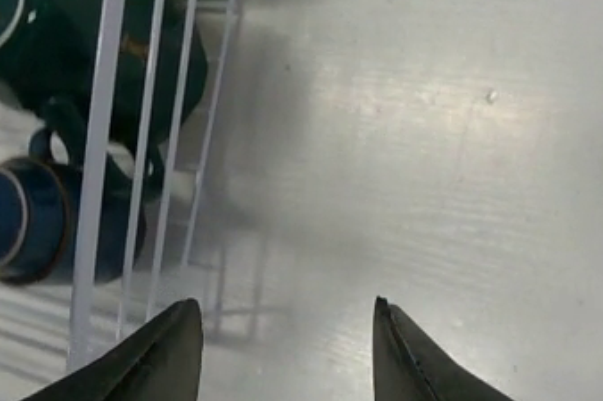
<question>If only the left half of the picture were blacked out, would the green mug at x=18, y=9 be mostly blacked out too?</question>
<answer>yes</answer>
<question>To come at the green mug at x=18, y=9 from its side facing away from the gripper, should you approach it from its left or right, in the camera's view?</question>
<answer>left</answer>
